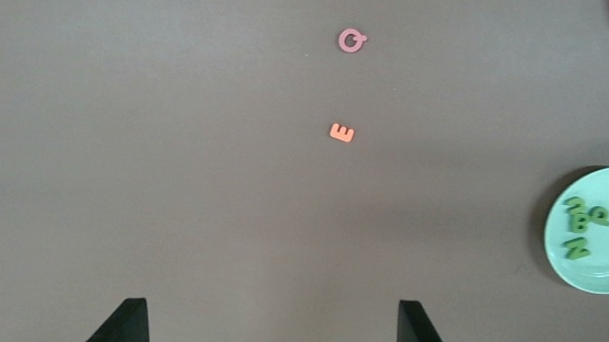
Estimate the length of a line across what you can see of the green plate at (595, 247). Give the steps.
True size ≈ 18.6 cm
Edge pixels: (595, 172), (595, 293)
Size in the image = 293 − 172 = 121 px
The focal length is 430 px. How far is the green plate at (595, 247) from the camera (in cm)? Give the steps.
Depth = focal length × true size / size in the image = 430 × 18.6 / 121 = 66.1 cm
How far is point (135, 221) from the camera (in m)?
0.67
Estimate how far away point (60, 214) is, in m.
0.67
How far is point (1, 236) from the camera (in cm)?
68.1
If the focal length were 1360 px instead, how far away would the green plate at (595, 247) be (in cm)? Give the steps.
Depth = focal length × true size / size in the image = 1360 × 18.6 / 121 = 209.1 cm
